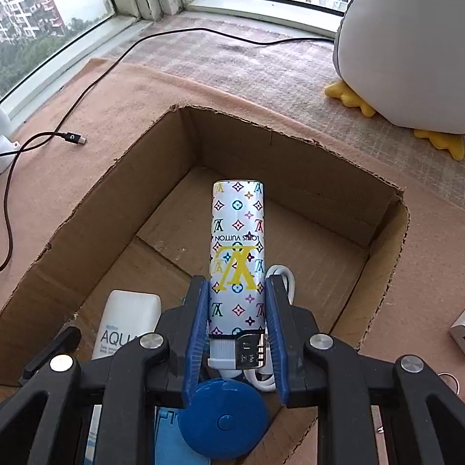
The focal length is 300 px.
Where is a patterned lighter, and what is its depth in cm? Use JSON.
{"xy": [238, 269], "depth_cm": 11.4}
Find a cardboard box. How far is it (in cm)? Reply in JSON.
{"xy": [335, 223], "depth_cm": 19.4}
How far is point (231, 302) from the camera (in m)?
0.109
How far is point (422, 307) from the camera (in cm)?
16.9
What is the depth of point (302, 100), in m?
0.282
